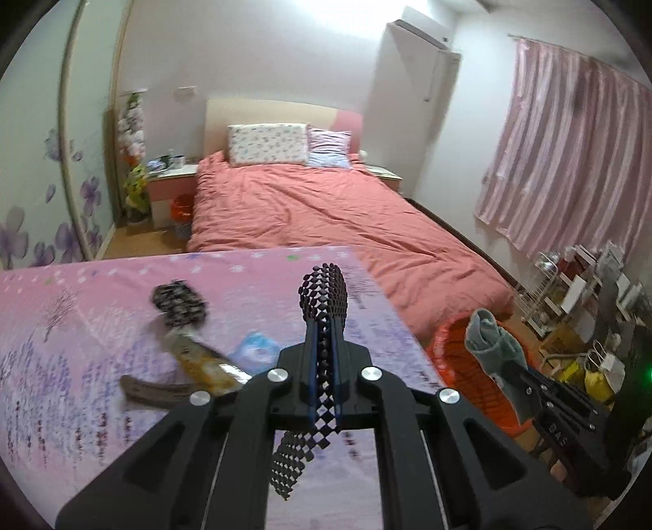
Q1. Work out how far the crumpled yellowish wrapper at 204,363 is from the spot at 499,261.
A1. approximately 9 ft

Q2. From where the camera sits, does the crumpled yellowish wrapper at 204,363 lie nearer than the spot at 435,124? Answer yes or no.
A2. yes

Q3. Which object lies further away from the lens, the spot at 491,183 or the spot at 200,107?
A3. the spot at 491,183

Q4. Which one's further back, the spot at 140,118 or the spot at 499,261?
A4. the spot at 499,261

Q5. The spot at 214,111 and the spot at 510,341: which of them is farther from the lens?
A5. the spot at 214,111

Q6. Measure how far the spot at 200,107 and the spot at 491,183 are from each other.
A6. approximately 9 ft

